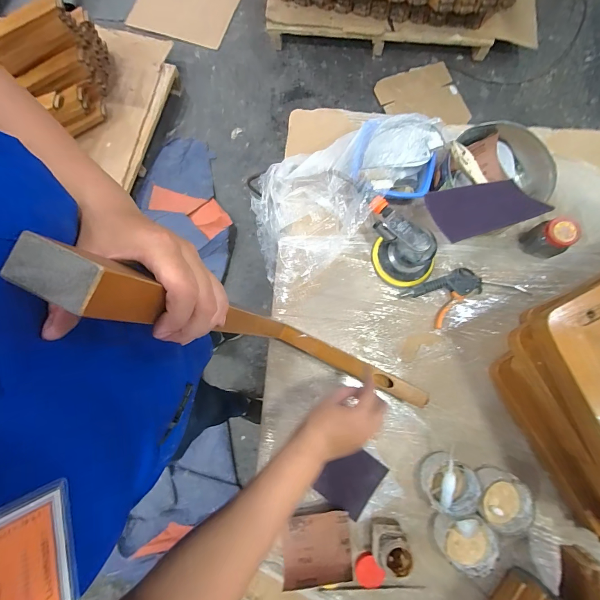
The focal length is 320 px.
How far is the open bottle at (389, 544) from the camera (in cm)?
49.4
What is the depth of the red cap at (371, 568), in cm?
51.1
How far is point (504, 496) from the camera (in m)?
0.491
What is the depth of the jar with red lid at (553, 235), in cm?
58.2
